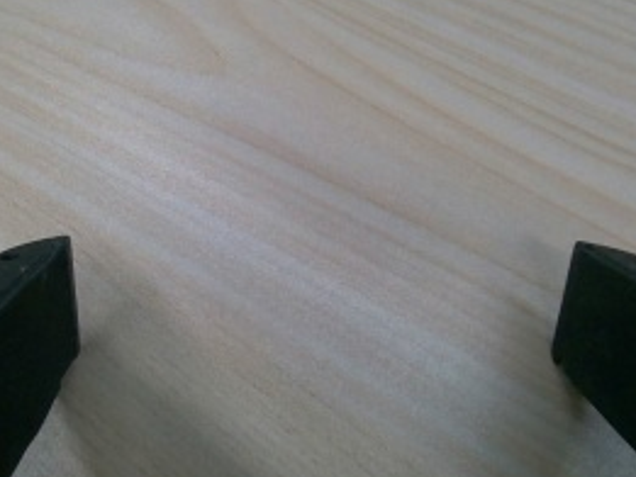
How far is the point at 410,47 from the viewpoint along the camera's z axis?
137 millimetres

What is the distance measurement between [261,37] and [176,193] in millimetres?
51

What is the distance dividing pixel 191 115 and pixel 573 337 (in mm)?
89

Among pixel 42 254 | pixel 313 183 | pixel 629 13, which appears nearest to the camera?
pixel 42 254

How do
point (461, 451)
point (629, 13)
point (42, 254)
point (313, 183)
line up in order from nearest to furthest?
point (42, 254) < point (461, 451) < point (313, 183) < point (629, 13)

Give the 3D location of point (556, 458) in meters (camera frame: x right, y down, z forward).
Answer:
(0.041, 0.038, 0.097)

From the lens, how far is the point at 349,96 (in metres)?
0.128

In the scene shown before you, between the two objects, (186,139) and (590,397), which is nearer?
(590,397)

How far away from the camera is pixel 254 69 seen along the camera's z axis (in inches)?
5.09

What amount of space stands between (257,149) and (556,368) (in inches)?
2.93

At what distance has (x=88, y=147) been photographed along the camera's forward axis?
4.52 inches

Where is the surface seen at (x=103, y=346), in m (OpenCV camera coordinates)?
(-0.040, 0.020, 0.096)

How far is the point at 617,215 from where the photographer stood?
12.0cm

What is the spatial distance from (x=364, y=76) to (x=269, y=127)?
0.028 meters

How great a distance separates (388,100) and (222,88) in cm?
4.0

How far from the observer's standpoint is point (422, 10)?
14.4cm

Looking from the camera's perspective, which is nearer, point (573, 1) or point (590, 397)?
point (590, 397)

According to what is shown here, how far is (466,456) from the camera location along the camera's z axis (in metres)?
0.095

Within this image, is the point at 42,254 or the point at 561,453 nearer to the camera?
the point at 42,254

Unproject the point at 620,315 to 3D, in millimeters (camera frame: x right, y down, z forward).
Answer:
(41, 10, 77)

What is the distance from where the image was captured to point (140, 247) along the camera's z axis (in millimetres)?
106

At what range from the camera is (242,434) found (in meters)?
0.092

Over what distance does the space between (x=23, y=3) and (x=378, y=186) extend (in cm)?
10.7
